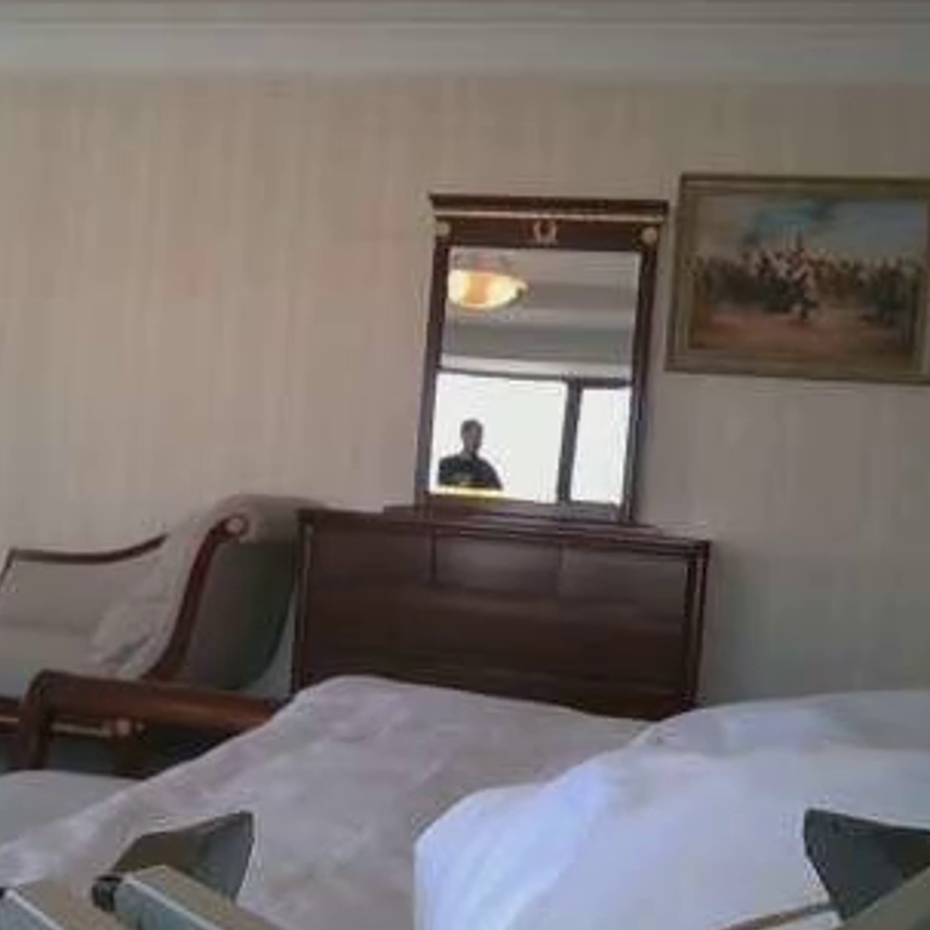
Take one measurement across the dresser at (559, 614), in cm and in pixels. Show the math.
Real span ≈ 113.1 cm
Edges: (298, 590), (701, 628)
Span in the image = sqrt((701 - 298)^2 + (628 - 590)^2) = 405 px
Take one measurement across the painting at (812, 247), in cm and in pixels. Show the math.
Real span ≈ 58.3 cm
Edges: (805, 375), (816, 178)
Span in the image = sqrt((816 - 805)^2 + (375 - 178)^2) = 197 px
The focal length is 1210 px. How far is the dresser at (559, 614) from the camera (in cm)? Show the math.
Distance from the camera = focal length * real span / span in the image = 1210 * 113.1 / 405 = 337.9 cm
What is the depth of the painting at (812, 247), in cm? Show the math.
Distance from the camera = focal length * real span / span in the image = 1210 * 58.3 / 197 = 358.1 cm
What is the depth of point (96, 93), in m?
4.043
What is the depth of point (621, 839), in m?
0.431
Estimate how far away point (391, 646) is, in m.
3.405
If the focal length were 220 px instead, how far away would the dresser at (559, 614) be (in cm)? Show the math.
Distance from the camera = focal length * real span / span in the image = 220 * 113.1 / 405 = 61.4 cm
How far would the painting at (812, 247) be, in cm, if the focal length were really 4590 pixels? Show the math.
Distance from the camera = focal length * real span / span in the image = 4590 * 58.3 / 197 = 1358.4 cm
